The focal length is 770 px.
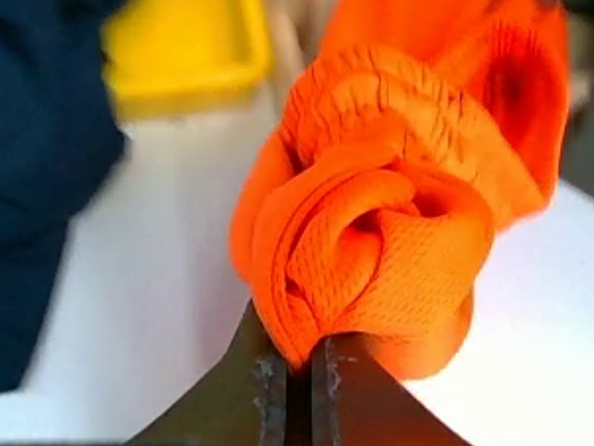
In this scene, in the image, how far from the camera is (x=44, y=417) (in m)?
0.479

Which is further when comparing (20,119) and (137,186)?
(137,186)

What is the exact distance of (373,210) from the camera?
0.396 ft

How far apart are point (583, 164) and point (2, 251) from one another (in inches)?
15.63

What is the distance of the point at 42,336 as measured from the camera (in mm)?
495

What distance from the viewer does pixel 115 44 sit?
1.869 ft

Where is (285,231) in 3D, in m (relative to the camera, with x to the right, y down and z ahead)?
(-0.002, 0.001, 0.114)

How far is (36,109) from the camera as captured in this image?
454 millimetres

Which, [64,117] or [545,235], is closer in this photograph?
[64,117]

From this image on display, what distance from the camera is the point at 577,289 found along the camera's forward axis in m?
0.528

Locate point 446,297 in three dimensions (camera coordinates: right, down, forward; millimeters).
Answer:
(24, 12, 124)

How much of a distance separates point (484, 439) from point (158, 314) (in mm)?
224

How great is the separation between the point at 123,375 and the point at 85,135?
15.3cm

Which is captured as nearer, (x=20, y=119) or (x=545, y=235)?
(x=20, y=119)

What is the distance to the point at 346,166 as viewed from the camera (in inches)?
4.78

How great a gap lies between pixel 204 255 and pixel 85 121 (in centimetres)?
11.8

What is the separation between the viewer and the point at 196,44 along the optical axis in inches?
22.58

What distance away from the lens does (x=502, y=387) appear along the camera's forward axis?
0.501 m

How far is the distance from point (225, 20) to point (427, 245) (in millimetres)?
485

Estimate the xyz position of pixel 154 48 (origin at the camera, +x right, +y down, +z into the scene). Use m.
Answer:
(-0.106, -0.130, 0.570)
